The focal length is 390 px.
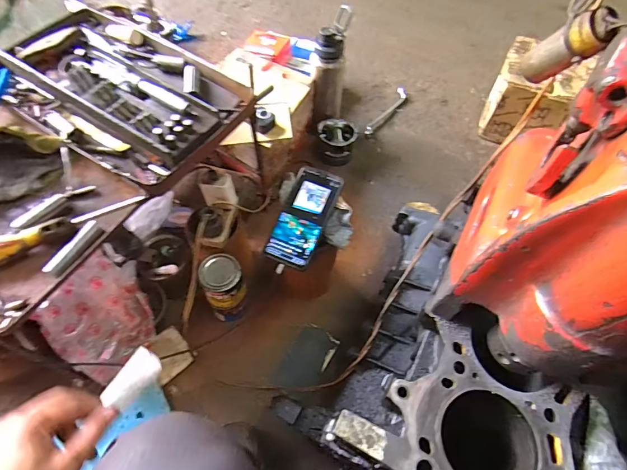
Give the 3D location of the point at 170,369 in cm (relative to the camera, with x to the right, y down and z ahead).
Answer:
(-25.9, 24.3, 69.9)

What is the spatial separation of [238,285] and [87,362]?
26.2 centimetres

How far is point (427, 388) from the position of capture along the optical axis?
1.287 ft

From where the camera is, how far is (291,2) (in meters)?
1.346

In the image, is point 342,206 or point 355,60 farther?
point 355,60

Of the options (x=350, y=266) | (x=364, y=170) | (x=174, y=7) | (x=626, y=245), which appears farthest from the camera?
(x=174, y=7)

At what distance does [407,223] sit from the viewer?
0.781 m

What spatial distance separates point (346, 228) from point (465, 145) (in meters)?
0.575

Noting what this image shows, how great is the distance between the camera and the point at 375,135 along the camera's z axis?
103.0cm

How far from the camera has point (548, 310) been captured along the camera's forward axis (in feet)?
0.975

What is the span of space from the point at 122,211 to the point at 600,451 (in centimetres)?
54.9

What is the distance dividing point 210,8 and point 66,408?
1.360 meters

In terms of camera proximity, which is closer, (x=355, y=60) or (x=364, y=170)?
(x=364, y=170)

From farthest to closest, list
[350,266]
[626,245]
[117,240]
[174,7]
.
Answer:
[174,7] > [350,266] > [117,240] > [626,245]

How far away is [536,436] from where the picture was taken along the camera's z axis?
0.376 meters

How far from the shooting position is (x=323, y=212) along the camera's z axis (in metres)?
0.623

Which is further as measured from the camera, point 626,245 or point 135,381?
point 135,381

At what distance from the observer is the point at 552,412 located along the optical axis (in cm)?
38.5

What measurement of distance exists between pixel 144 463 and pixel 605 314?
0.295 meters

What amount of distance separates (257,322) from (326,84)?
1.799ft

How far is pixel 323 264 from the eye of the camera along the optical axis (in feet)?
2.537

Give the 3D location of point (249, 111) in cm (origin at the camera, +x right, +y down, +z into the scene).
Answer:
(-8.9, -17.1, 53.4)

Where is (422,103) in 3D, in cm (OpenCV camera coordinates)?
(31.2, -37.4, 110.0)
